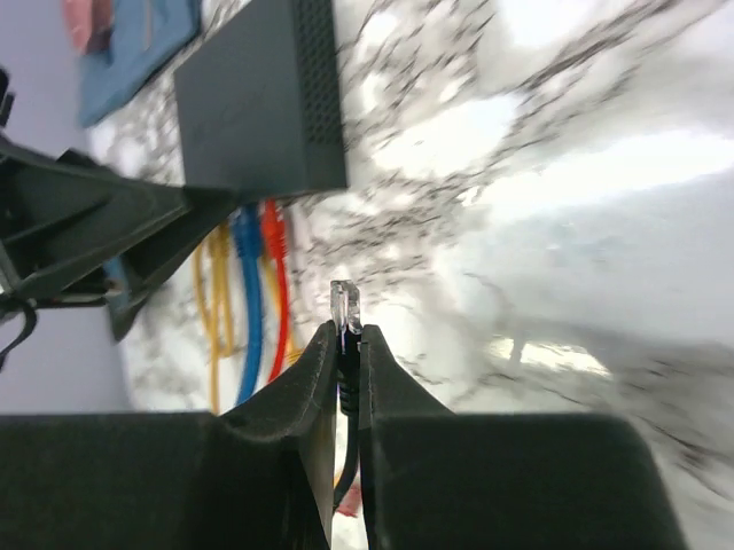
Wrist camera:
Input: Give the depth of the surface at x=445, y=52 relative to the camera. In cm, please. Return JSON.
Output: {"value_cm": 17.1}
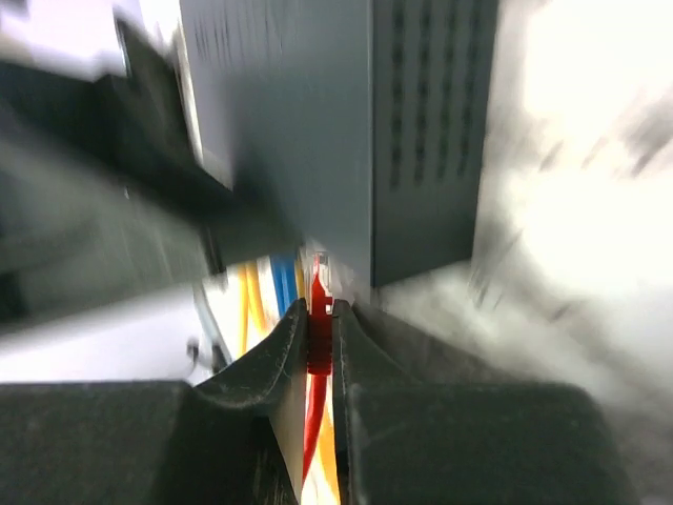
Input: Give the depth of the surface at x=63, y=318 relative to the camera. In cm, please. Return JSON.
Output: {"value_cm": 11.2}
